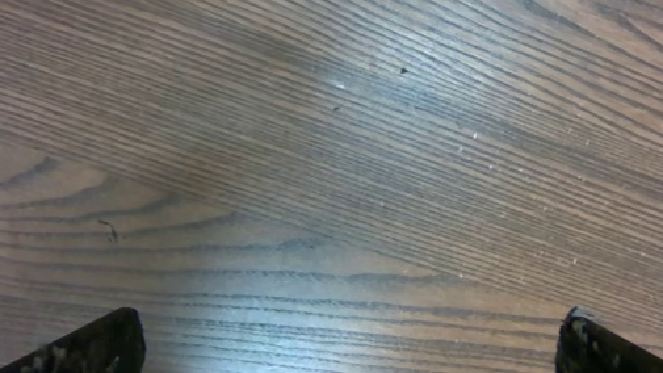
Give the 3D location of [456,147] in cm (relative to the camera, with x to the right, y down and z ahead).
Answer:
(6.7, -2.1, 22.6)

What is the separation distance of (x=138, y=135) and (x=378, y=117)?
0.12 meters

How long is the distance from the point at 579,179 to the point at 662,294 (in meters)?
0.10

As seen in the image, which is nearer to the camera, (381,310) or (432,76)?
(432,76)

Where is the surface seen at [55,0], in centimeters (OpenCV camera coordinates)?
(-12.9, -8.7, 20.5)

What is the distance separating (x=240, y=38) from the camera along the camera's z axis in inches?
8.31

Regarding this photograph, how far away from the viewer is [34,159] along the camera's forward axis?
22.0 centimetres

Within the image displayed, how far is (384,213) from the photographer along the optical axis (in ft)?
0.76

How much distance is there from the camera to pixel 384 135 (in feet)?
0.73

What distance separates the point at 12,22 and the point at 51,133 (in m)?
0.05

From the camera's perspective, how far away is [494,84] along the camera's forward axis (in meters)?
0.22

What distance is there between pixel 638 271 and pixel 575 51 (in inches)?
5.39

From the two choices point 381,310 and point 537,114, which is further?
point 381,310

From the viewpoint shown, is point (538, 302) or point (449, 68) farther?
point (538, 302)

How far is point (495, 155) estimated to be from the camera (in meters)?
0.23

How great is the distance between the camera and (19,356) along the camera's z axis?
0.790 ft

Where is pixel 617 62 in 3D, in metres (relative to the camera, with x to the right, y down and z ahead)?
(0.154, -0.067, 0.219)

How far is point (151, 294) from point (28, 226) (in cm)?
7.0

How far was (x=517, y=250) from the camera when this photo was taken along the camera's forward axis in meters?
0.24

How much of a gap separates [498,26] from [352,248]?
13.9 cm

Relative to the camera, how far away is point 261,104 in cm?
21.8
